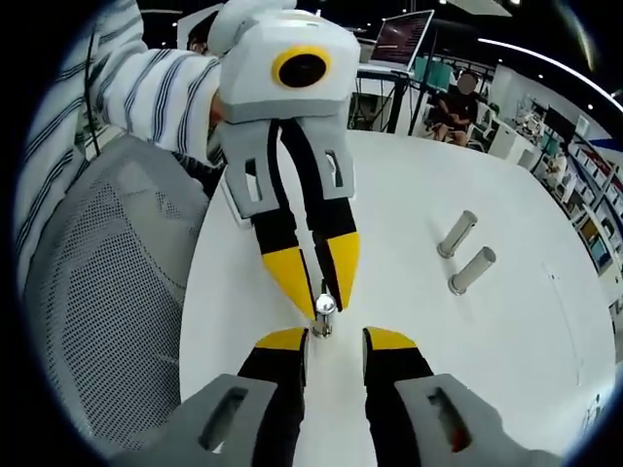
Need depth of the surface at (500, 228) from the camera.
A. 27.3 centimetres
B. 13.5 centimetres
A.
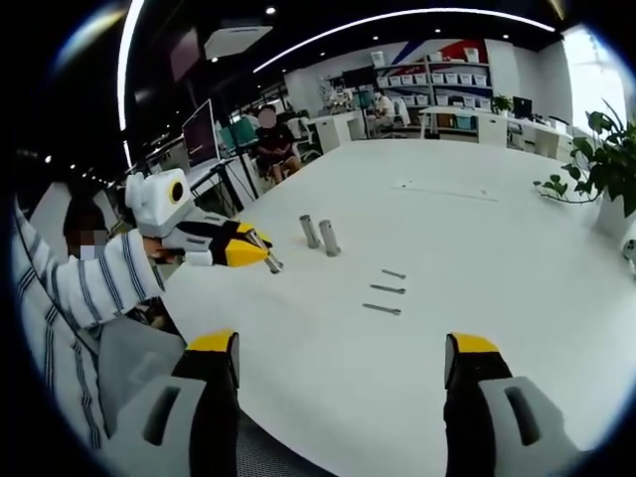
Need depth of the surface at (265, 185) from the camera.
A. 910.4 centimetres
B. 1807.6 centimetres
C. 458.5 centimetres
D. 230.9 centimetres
D.
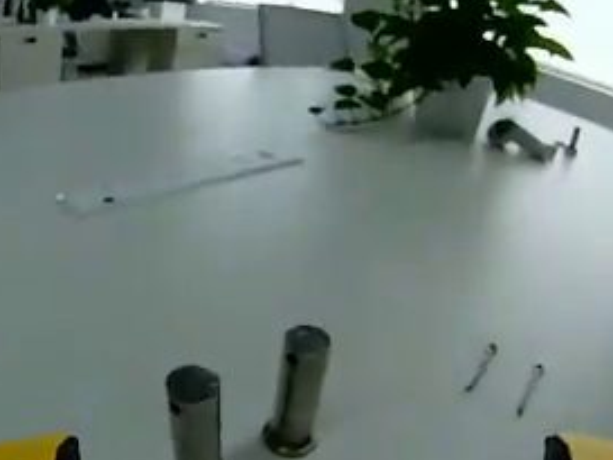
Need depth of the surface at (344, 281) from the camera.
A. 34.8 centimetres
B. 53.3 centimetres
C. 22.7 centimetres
A.
